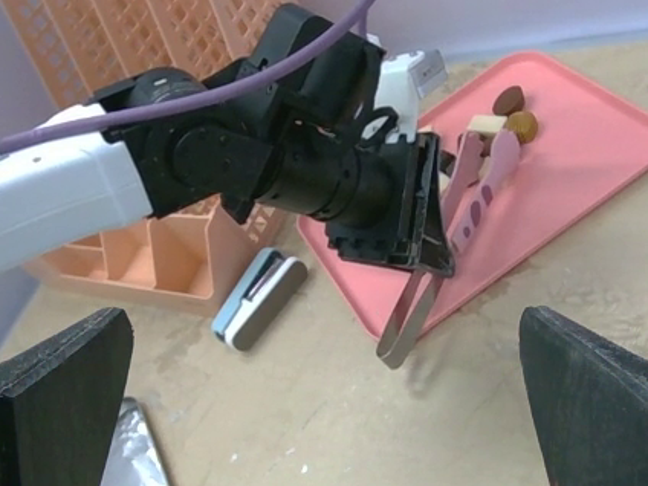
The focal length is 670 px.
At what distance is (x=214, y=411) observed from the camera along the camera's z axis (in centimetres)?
60.0

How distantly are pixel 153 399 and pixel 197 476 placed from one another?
0.353ft

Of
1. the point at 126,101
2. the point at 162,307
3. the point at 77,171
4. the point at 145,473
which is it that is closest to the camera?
the point at 77,171

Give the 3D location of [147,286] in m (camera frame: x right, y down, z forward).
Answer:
(-0.191, 0.047, 0.719)

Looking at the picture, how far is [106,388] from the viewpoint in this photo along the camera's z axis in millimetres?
133

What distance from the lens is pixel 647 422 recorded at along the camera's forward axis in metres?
0.089

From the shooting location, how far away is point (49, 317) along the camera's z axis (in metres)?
0.807

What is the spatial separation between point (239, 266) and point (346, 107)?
297mm

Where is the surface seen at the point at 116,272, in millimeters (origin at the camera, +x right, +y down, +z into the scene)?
(-229, 33, 736)

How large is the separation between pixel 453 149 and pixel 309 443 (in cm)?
31.3

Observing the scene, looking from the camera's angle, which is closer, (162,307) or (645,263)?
(645,263)

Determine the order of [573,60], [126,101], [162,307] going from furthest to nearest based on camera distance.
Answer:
[162,307], [573,60], [126,101]

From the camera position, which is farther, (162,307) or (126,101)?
(162,307)

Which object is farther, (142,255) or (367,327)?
(142,255)

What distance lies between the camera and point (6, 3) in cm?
77.3

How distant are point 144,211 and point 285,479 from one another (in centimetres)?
27.5

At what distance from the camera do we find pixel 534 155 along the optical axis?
60.5cm

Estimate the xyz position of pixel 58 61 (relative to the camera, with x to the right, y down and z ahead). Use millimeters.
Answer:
(-329, -224, 825)

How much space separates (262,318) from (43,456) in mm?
522

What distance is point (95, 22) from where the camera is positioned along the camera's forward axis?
2.578 ft

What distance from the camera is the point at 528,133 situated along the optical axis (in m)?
0.611

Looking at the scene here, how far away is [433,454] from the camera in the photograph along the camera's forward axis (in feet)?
1.587

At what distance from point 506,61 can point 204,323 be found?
0.411 m
